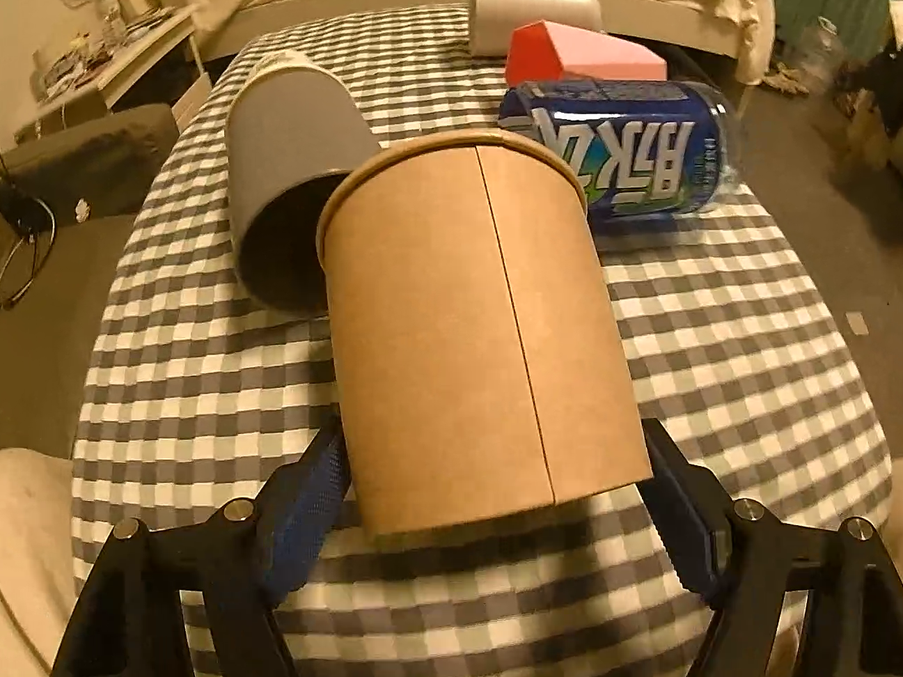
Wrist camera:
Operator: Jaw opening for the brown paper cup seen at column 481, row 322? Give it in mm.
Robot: Just about 69 millimeters.
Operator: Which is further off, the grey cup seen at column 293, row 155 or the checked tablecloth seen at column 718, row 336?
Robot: The checked tablecloth, it's more distant.
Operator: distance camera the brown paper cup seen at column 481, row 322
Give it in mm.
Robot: Around 85 millimeters.
